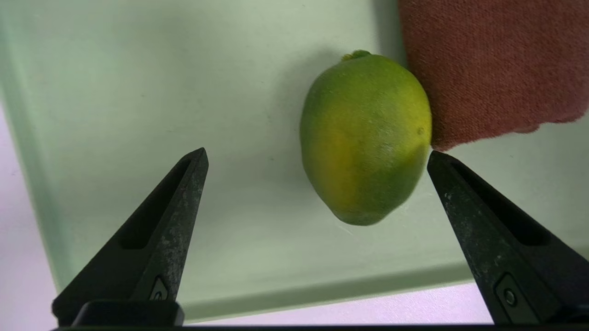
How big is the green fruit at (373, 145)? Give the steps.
Real size: about 7.0 cm
Edges: (319, 76), (411, 193)
Apparent size = sqrt((411 - 319)^2 + (193 - 76)^2) = 149 px
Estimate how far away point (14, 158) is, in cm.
20.0
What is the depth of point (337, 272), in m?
0.199
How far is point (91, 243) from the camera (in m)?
0.203
